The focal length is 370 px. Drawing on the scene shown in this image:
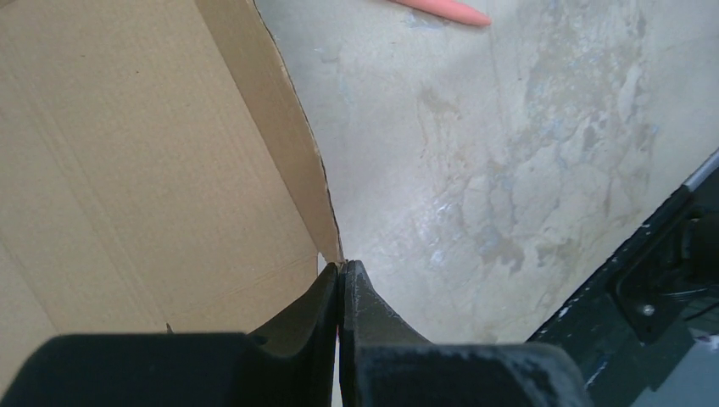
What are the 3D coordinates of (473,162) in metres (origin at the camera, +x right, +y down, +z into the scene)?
(0.079, -0.032, 0.266)

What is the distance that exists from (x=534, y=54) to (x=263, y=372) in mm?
308

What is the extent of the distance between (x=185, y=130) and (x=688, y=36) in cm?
43.1

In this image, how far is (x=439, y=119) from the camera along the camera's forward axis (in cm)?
25.6

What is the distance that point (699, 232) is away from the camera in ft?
0.981

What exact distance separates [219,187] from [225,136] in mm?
30

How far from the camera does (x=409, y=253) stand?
0.252 meters

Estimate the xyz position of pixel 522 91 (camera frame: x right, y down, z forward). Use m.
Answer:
(0.120, -0.088, 0.277)

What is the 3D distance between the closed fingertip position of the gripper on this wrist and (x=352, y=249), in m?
0.092

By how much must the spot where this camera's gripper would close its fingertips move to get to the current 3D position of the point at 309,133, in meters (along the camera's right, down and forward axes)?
(-0.026, -0.069, 0.076)

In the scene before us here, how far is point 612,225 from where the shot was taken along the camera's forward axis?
30.9 centimetres

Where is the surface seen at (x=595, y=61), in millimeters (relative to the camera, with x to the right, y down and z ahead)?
(190, -120, 298)

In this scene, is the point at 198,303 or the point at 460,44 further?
the point at 460,44

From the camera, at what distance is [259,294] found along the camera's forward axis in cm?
21.6

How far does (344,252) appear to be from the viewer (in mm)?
238

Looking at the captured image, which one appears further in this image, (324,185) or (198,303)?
(324,185)

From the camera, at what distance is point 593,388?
298 millimetres

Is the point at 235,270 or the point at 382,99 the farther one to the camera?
the point at 382,99

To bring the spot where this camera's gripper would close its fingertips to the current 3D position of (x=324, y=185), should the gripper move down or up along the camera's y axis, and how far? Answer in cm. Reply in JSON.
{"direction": "up", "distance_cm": 3.8}

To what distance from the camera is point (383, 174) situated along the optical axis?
24.5 centimetres

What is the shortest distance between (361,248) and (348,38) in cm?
13.7

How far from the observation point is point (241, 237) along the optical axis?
0.701 ft

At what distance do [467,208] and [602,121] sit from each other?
0.486ft

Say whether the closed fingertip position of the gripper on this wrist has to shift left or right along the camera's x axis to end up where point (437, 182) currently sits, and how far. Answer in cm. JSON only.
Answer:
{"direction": "right", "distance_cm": 5.9}

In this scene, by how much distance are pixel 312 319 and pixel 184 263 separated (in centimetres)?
14.3
